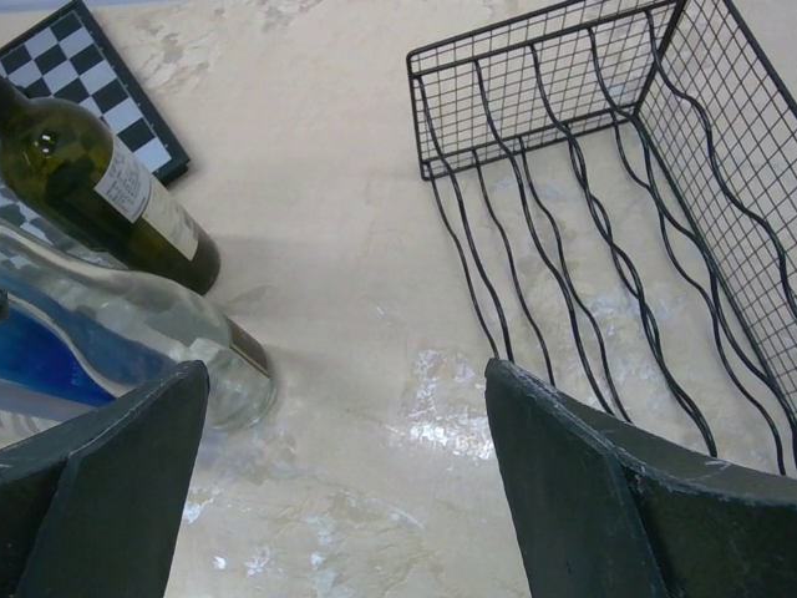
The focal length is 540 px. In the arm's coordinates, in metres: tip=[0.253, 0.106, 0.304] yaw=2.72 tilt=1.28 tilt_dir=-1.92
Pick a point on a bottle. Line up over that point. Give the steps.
Bottle: at (71, 171)
Where the gripper would land: (429, 509)
Error right in the picture: about -0.189 m
Error up in the picture: about 0.178 m
Picture right, in the arm's axes = (cos(yaw), sin(yaw)) = (cos(2.72), sin(2.72)) = (-0.912, 0.409)
Picture up, in the arm's axes = (-sin(yaw), cos(yaw)) = (-0.409, -0.912)
Move = error right * picture right + error up * picture up = -0.189 * (-0.912, 0.409) + 0.178 * (-0.409, -0.912) = (0.100, -0.240) m
Target = tip + move = (0.253, 0.106) + (0.100, -0.240) = (0.353, -0.134) m
Distance to move = sqrt(0.100^2 + (-0.240)^2) = 0.260 m
Lined up before moving (within 0.02 m)? 0.260 >= 0.02, so no
